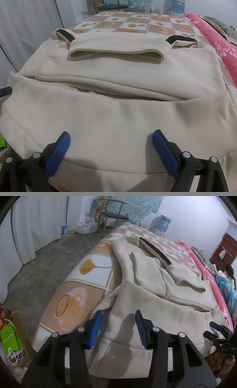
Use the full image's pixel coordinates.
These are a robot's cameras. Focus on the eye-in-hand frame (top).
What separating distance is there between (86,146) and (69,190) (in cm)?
5.6

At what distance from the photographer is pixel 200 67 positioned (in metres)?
0.170

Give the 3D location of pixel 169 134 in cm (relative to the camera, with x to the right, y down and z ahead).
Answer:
(5.8, 4.2, 11.1)

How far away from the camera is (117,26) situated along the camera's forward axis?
35.4 cm

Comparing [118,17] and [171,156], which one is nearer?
[171,156]

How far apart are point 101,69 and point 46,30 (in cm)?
160.9

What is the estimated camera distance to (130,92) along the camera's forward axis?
0.456 feet

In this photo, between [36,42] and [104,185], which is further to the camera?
[36,42]

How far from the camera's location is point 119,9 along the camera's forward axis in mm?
1136

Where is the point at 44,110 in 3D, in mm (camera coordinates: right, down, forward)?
(-107, 20, 136)

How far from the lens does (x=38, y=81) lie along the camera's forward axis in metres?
0.174

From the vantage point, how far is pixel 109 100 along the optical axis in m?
0.140

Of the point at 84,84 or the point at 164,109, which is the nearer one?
the point at 164,109

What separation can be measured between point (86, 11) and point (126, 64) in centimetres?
211.2

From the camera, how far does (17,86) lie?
0.559 feet

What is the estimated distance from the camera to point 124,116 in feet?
0.424

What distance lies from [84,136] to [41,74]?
155 millimetres

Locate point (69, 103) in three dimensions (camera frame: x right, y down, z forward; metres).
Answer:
(-0.063, 0.009, 0.135)

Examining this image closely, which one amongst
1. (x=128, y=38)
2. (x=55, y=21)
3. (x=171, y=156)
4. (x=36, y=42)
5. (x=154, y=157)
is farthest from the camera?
(x=55, y=21)

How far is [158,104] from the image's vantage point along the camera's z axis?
0.130 metres

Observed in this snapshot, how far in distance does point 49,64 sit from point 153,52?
0.680 feet

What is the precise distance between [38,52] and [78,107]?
0.799 feet

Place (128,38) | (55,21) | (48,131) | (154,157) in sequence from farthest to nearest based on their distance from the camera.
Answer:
1. (55,21)
2. (128,38)
3. (48,131)
4. (154,157)
